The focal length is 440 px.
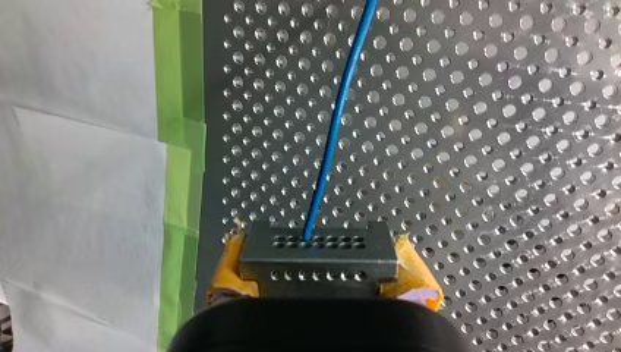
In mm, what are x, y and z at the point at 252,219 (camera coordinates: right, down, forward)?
(-56, 29, 414)

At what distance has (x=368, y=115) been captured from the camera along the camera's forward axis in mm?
354

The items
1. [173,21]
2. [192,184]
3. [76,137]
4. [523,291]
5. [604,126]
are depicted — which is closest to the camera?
[604,126]

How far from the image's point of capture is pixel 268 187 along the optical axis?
0.402 metres

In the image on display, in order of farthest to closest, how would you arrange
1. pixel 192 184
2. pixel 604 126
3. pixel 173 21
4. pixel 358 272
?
pixel 192 184 > pixel 173 21 > pixel 604 126 > pixel 358 272

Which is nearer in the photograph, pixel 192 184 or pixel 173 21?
pixel 173 21

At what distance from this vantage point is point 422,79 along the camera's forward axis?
335 millimetres

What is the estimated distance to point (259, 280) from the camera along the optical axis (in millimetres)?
115

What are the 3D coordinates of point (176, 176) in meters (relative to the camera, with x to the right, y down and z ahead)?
(-0.132, -0.011, 0.429)

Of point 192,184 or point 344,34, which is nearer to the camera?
point 344,34

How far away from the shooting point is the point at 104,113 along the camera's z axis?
0.440 meters

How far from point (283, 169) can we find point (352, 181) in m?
0.063

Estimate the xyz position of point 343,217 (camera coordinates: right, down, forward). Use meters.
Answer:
(0.027, 0.026, 0.385)

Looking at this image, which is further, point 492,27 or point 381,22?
point 381,22

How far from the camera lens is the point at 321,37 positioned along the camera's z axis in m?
0.350

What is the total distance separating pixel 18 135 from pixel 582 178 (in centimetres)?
54.7

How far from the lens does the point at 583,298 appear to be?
338 millimetres

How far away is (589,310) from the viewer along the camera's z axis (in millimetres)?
341

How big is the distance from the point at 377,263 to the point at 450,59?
0.256 m

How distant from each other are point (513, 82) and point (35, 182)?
0.500 meters

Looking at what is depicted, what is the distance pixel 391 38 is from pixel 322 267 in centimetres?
26.4

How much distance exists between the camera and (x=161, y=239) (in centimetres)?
45.8

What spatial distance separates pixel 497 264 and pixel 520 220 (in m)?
0.040
